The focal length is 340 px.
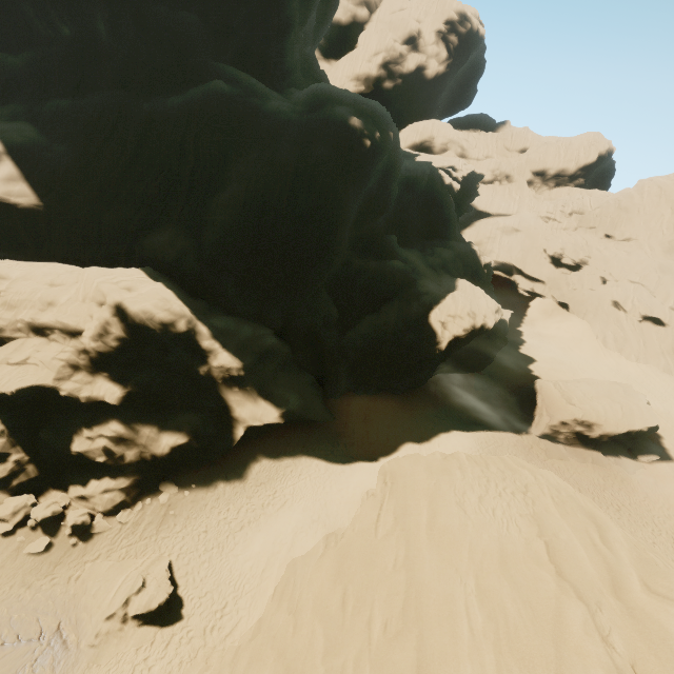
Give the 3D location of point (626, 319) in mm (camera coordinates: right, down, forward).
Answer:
(42649, -2564, 49719)

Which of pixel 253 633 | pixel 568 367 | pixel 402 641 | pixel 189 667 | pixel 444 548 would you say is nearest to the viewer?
pixel 402 641

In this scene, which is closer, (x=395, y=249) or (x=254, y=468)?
(x=254, y=468)

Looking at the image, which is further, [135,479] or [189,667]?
[135,479]

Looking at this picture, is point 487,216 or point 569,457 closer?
point 569,457

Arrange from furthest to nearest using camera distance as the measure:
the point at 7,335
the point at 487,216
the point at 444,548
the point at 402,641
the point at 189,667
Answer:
the point at 487,216
the point at 7,335
the point at 189,667
the point at 444,548
the point at 402,641

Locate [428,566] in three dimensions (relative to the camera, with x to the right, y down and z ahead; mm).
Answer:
(3121, 7848, 11547)

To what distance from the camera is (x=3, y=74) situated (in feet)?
98.3

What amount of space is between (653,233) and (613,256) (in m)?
7.67

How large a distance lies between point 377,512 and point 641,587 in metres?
8.44

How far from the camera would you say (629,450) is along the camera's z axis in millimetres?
31844

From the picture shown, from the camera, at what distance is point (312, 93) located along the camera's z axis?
110 feet

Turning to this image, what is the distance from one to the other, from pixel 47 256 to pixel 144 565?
2577 cm

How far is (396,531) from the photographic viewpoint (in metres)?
13.0

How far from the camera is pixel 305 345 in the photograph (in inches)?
1384

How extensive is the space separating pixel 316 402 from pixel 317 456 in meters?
4.70

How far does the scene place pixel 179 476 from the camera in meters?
23.2

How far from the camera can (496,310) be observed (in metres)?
34.1

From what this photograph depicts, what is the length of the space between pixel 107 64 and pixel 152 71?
3685 mm

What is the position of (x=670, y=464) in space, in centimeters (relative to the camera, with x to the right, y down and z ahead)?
(2992, 1149, 3025)

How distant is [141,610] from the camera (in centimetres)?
1620

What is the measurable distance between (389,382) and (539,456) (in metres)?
15.3

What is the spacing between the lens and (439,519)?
12508 millimetres
